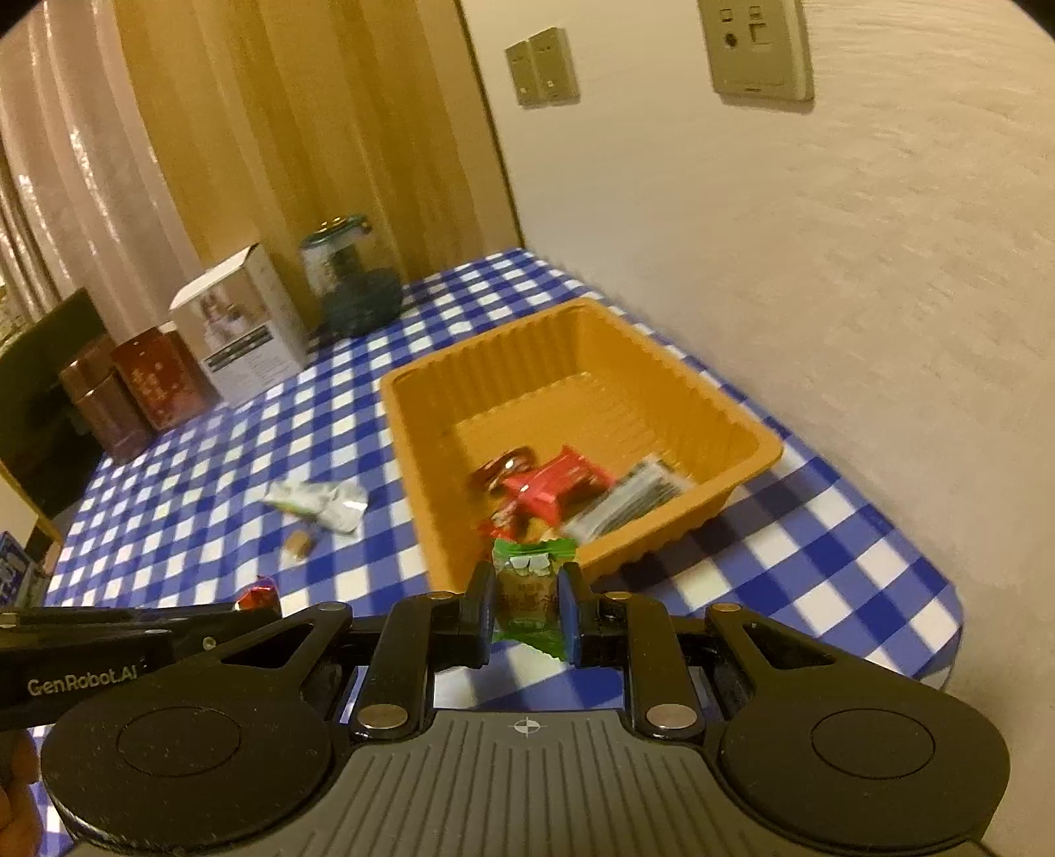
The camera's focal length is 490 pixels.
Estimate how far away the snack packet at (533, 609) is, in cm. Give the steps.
Real size: about 3.2 cm
Opposite edges: (533, 543), (533, 647)
Size in pixels = 647 - 543 = 104 px
Depth = focal length * real size / size in pixels = 490 * 3.2 / 104 = 15.1 cm
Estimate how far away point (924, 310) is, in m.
0.19
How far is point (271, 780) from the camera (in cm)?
4.1
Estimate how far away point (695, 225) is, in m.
0.35
